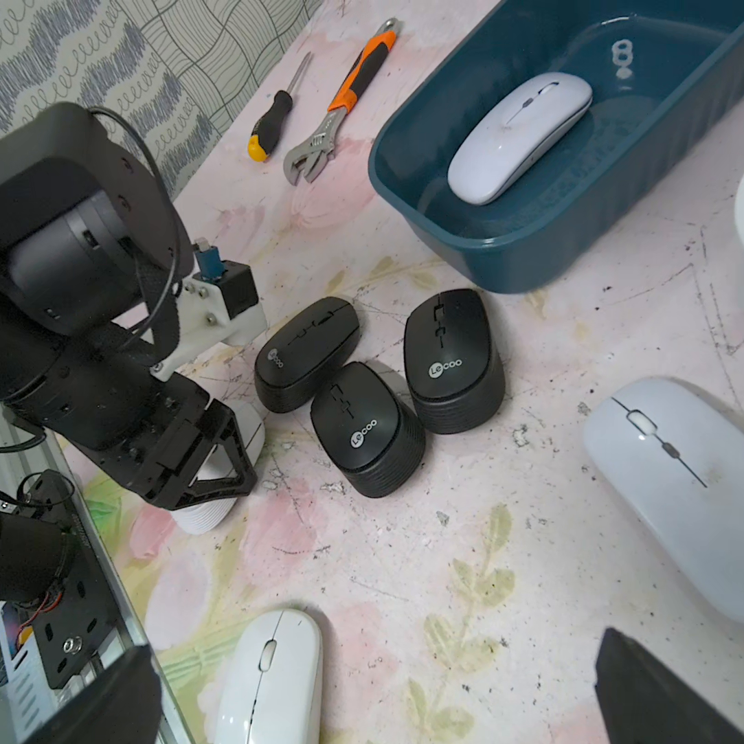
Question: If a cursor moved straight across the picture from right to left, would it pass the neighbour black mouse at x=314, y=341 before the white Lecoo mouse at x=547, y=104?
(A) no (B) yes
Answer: (A) no

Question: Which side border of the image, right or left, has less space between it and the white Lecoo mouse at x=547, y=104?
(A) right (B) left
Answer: (A) right

